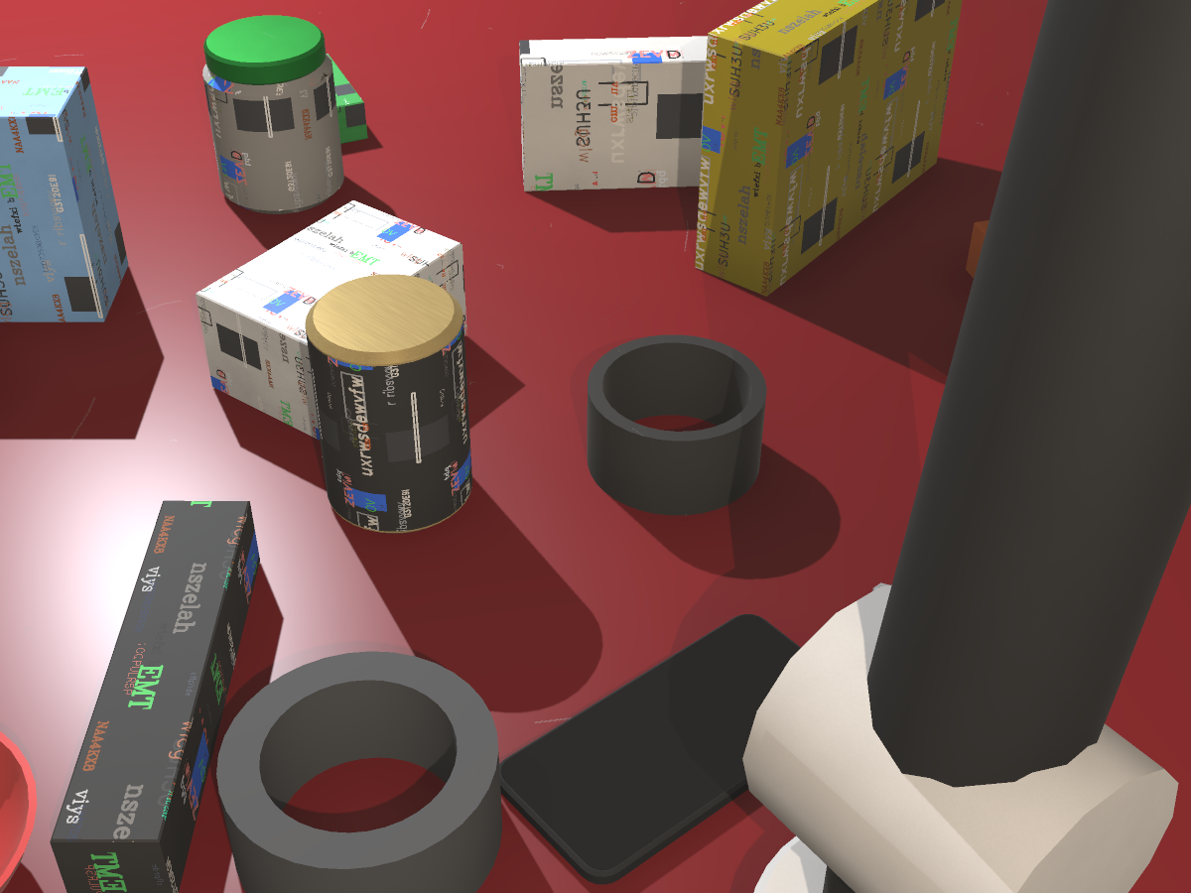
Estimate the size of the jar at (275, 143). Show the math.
Real size ≈ 12.5 cm
Edge pixels: (261, 16), (283, 213)
Apparent size = √((283 - 261)² + (213 - 16)²) = 198 px
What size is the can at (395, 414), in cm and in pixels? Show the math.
Real size ≈ 12.6 cm
Edge pixels: (378, 275), (411, 531)
Apparent size = √((411 - 378)² + (531 - 275)²) = 258 px
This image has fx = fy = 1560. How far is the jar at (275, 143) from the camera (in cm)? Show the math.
Depth = focal length · real size / apparent size = 1560 · 12.5 / 198 = 98.5 cm
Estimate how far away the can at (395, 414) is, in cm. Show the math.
Depth = focal length · real size / apparent size = 1560 · 12.6 / 258 = 76.2 cm
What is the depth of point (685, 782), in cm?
64.4
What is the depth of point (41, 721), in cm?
67.8
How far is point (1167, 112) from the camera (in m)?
0.340
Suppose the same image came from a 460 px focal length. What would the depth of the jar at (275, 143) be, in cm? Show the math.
Depth = focal length · real size / apparent size = 460 · 12.5 / 198 = 29.0 cm
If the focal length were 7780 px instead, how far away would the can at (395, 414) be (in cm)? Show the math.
Depth = focal length · real size / apparent size = 7780 · 12.6 / 258 = 380.0 cm
